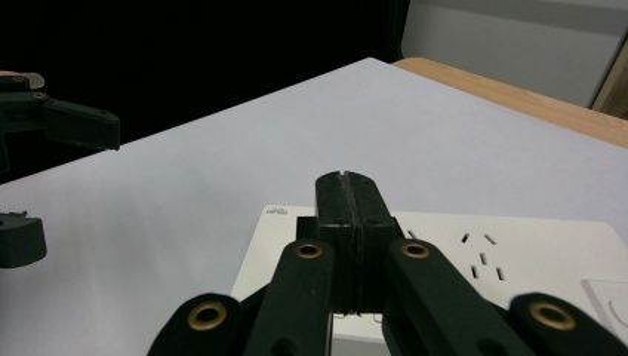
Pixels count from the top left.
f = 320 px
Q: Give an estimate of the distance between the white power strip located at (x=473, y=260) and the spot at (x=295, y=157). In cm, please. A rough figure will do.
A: about 18 cm
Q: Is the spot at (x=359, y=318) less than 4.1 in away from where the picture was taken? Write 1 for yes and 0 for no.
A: 0
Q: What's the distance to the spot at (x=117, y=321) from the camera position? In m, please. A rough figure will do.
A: about 0.20 m
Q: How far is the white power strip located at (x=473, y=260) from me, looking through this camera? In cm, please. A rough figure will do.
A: about 18 cm
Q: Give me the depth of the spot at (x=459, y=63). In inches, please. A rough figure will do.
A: about 56 in
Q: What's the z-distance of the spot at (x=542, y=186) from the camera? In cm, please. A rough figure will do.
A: about 25 cm
